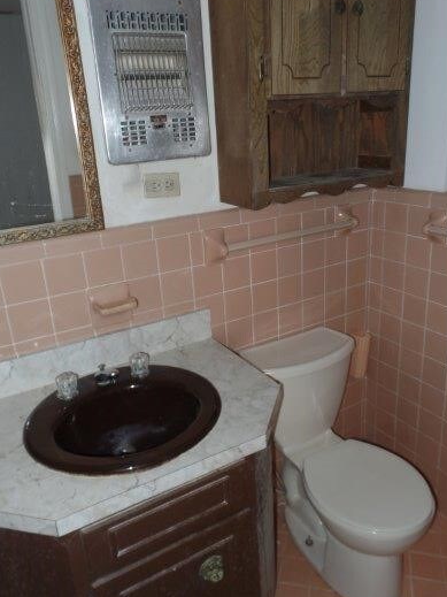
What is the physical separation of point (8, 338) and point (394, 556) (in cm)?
136

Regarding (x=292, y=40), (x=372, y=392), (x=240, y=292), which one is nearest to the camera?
(x=292, y=40)

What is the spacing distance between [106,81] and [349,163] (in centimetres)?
92

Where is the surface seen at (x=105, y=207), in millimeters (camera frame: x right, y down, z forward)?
(-335, -258, 1391)

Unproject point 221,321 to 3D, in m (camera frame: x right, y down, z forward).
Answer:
(-0.01, 0.08, 1.67)

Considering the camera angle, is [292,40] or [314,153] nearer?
[292,40]

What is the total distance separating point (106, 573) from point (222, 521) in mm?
287

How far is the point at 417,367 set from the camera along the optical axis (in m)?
1.87

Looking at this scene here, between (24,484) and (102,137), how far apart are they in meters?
0.88

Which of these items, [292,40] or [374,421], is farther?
[374,421]

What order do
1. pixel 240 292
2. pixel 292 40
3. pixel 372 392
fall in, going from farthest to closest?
pixel 372 392 > pixel 240 292 > pixel 292 40

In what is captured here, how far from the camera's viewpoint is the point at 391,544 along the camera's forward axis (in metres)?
1.42

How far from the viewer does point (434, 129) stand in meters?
1.58

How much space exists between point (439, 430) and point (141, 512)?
4.16 ft

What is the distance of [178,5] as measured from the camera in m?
1.32

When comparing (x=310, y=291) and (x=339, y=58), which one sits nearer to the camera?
(x=339, y=58)

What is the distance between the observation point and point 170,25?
4.35 feet

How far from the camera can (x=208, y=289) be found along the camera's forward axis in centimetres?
161

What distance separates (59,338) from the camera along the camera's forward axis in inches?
55.8

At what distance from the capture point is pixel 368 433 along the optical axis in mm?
2197

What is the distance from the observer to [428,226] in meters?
1.65

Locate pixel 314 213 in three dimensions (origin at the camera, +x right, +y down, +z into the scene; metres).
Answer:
(0.33, -0.31, 1.74)

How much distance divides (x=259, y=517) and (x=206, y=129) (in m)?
1.10
